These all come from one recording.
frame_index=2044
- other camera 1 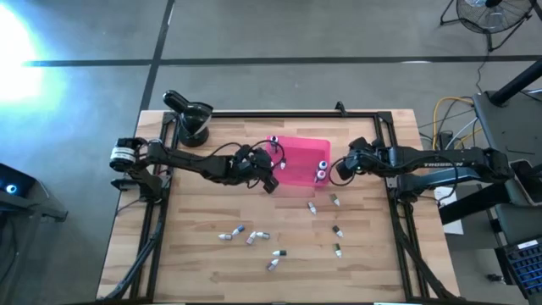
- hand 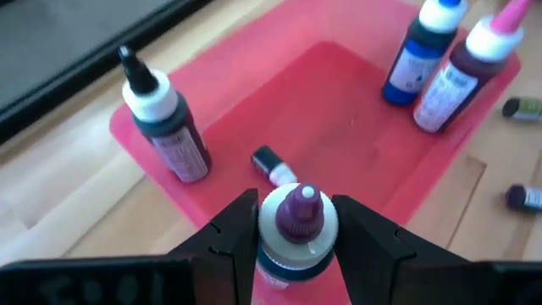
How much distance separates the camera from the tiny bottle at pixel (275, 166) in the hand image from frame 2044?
22.4 centimeters.
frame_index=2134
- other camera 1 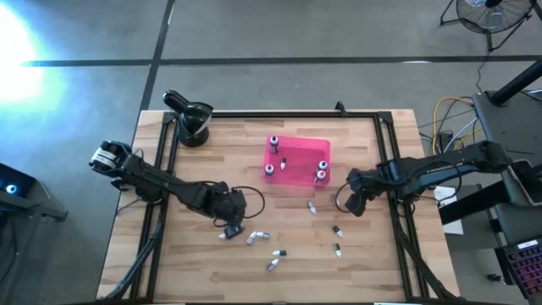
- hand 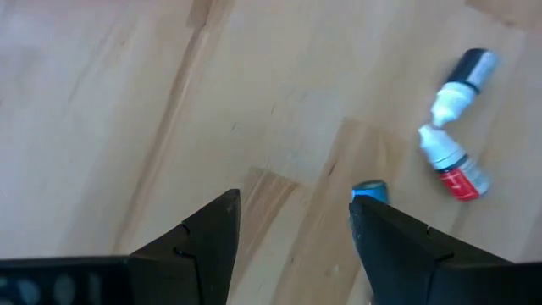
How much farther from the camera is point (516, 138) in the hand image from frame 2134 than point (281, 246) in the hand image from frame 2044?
8.8 centimeters.
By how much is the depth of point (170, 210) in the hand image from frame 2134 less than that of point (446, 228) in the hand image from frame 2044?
5.7 centimeters.
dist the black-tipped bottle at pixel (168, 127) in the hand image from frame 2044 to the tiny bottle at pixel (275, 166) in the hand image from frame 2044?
9.1 centimeters.
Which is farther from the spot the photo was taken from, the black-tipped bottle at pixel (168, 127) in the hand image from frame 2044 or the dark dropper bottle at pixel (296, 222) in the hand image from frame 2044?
The black-tipped bottle.
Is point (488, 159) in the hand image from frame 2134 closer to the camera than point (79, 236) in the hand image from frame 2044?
Yes.
